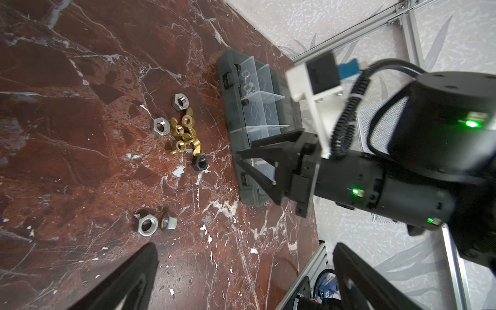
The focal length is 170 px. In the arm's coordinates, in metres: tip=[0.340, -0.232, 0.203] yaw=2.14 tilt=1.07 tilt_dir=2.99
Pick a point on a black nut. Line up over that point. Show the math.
Black nut: pixel (200, 164)
Where the gripper would land: (122, 227)
Offset right in the image ≈ 0.102 m
Offset up in the image ≈ 0.088 m
Image right, in the arm's axes = (cos(yaw), sin(yaw)) = (cos(2.14), sin(2.14)) = (-0.539, 0.842)
Image up, in the arm's axes = (-sin(yaw), cos(yaw)) = (-0.842, -0.539)
Move = offset right * image right + offset up * image up = 0.102 * (-0.539, 0.842) + 0.088 * (-0.842, -0.539) = (-0.129, 0.038) m
Goal = tip + move = (0.340, -0.232) + (-0.129, 0.038) = (0.211, -0.194) m
Distance to move = sqrt((-0.129)^2 + 0.038^2) = 0.134 m
Lined up already (within 0.02 m)? 0.134 >= 0.02, so no
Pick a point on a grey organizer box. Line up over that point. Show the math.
Grey organizer box: pixel (252, 127)
Where the gripper would land: (122, 227)
Offset right in the image ≈ 0.180 m
Offset up in the image ≈ 0.163 m
Image right, in the arm's axes = (cos(yaw), sin(yaw)) = (cos(2.14), sin(2.14)) = (-0.539, 0.842)
Image up, in the arm's axes = (-sin(yaw), cos(yaw)) = (-0.842, -0.539)
Move = offset right * image right + offset up * image up = 0.180 * (-0.539, 0.842) + 0.163 * (-0.842, -0.539) = (-0.234, 0.064) m
Goal = tip + move = (0.340, -0.232) + (-0.234, 0.064) = (0.106, -0.168) m
Distance to move = sqrt((-0.234)^2 + 0.064^2) = 0.243 m
Lined up already (within 0.02 m)? 0.243 >= 0.02, so no
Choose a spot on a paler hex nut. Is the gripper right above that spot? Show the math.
Paler hex nut: pixel (159, 125)
Where the gripper would land: (122, 227)
Offset right in the image ≈ 0.026 m
Offset up in the image ≈ 0.131 m
Image right, in the arm's axes = (cos(yaw), sin(yaw)) = (cos(2.14), sin(2.14)) = (-0.539, 0.842)
Image up, in the arm's axes = (-sin(yaw), cos(yaw)) = (-0.842, -0.539)
Move = offset right * image right + offset up * image up = 0.026 * (-0.539, 0.842) + 0.131 * (-0.842, -0.539) = (-0.124, -0.049) m
Goal = tip + move = (0.340, -0.232) + (-0.124, -0.049) = (0.216, -0.281) m
Distance to move = sqrt((-0.124)^2 + (-0.049)^2) = 0.133 m
Lined up (within 0.02 m)? 0.133 >= 0.02, so no
